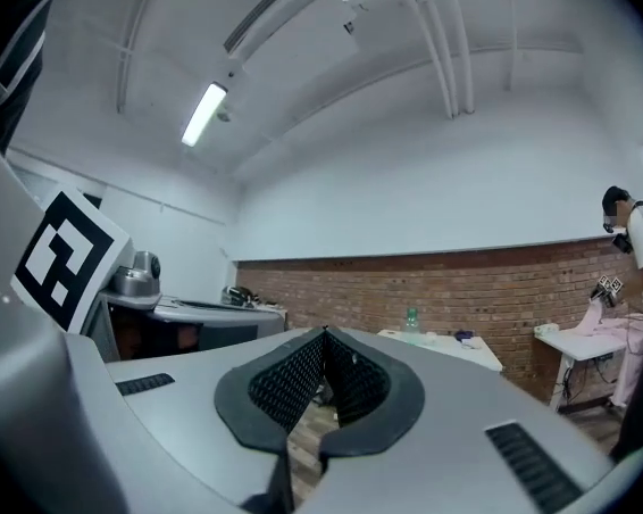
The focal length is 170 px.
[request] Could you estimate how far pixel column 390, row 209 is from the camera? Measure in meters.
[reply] 1.398 m
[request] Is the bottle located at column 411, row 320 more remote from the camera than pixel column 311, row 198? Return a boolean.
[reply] false
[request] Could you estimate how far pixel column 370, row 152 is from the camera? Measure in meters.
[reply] 1.597 m
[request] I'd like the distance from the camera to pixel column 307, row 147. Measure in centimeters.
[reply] 227.2 cm
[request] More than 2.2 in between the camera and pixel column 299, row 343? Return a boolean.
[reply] true
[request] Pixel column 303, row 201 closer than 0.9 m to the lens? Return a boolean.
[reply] false
